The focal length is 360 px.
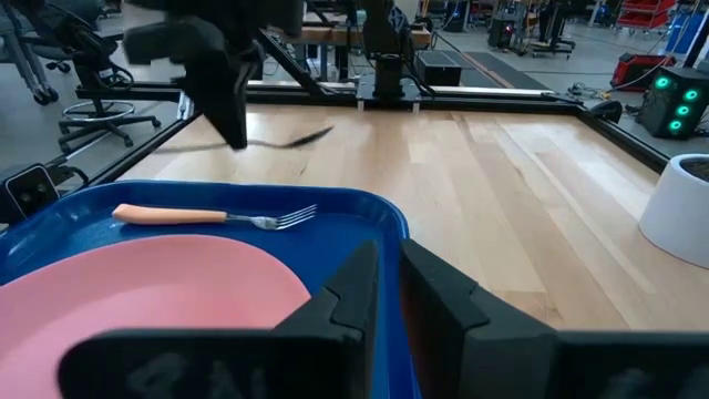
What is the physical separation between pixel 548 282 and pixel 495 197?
14.4cm

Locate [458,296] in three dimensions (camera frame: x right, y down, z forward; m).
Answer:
(0.021, 0.020, 0.071)

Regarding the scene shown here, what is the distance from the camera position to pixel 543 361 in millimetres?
41

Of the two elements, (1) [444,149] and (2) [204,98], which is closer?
(2) [204,98]

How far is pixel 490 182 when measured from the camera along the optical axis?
0.458m

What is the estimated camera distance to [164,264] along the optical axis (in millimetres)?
261

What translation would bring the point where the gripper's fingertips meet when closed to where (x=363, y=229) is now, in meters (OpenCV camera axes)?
(0.000, 0.012, 0.237)

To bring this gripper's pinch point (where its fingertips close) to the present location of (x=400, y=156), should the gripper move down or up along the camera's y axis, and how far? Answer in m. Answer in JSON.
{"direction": "up", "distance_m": 0.077}

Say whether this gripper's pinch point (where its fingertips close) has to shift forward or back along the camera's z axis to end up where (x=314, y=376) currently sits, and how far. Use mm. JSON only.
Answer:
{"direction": "back", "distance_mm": 74}

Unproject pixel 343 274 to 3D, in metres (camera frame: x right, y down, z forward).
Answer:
(-0.002, 0.017, 0.082)

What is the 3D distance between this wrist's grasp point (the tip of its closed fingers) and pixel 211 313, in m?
0.172

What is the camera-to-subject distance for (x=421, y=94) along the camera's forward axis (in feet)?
2.415

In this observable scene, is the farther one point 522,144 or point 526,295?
point 522,144

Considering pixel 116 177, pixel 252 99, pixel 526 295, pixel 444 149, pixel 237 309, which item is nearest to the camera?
pixel 237 309

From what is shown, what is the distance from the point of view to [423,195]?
1.371ft

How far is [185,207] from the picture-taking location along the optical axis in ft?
1.238

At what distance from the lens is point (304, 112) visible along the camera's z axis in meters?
0.670

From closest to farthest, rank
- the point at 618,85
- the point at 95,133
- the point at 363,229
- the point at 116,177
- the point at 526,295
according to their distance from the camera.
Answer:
the point at 526,295
the point at 363,229
the point at 116,177
the point at 95,133
the point at 618,85

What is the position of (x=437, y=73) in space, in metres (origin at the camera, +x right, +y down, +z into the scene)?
(0.559, -0.821, 2.369)

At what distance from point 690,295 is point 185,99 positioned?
0.728 m

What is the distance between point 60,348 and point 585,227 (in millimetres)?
452

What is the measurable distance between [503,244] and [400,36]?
0.440 meters

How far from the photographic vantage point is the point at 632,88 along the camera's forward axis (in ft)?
11.801

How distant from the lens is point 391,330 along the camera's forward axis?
0.243 meters

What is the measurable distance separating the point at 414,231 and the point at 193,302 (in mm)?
207

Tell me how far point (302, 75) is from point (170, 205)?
0.410 meters

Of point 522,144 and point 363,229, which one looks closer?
point 363,229
